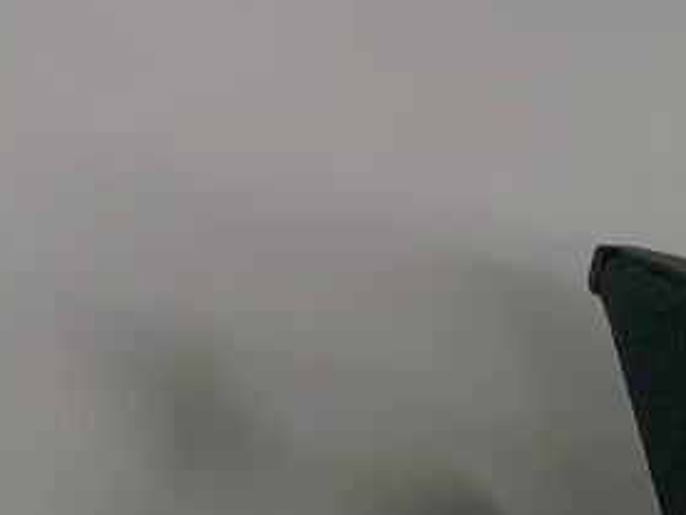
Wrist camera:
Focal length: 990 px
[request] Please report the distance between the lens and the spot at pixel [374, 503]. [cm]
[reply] The spot at pixel [374, 503] sits about 12.5 cm away.
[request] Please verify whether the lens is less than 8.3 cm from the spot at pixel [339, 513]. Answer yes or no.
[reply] No.
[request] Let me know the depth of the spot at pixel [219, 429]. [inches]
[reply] About 5.5 in.
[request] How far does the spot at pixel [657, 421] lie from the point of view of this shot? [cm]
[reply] The depth is 9.7 cm.
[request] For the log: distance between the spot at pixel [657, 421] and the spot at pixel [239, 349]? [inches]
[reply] Roughly 2.6 in.
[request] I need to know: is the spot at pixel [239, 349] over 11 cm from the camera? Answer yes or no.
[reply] Yes.
